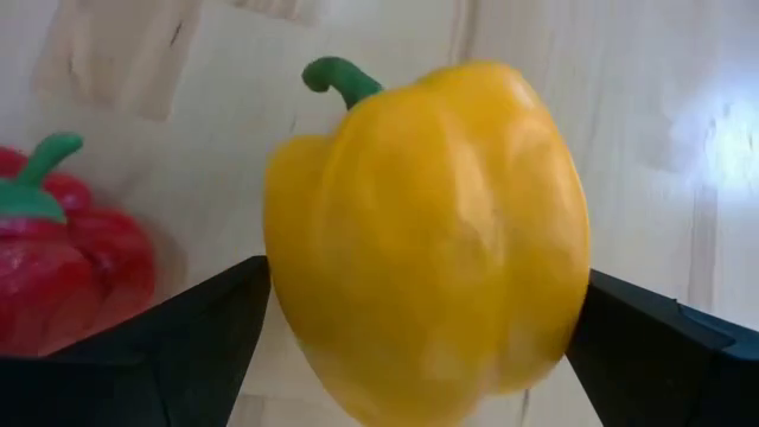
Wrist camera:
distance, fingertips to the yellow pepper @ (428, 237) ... 1.6in
